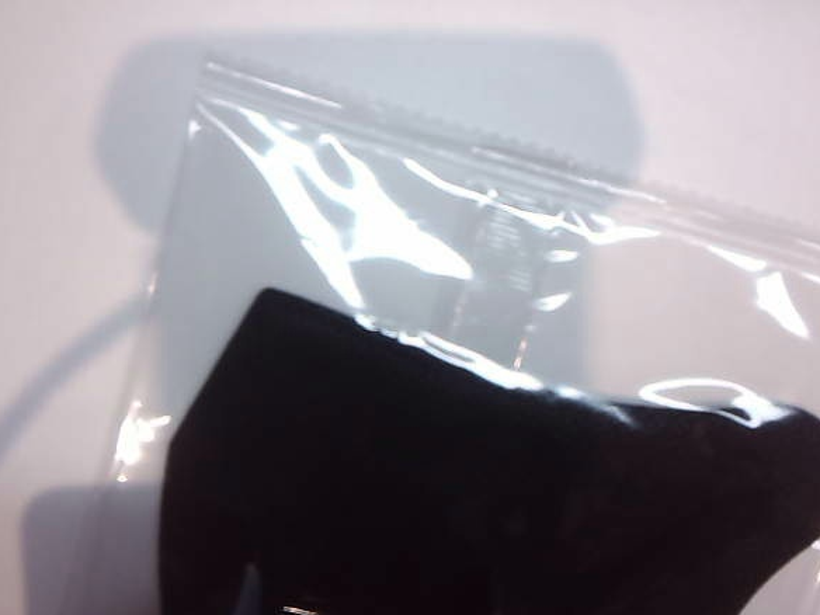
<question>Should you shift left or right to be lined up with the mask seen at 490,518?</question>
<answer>Right.</answer>
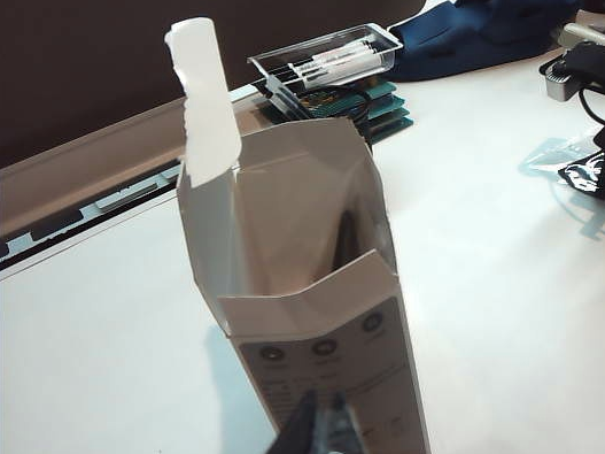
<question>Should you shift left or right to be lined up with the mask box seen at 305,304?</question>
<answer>Left.</answer>
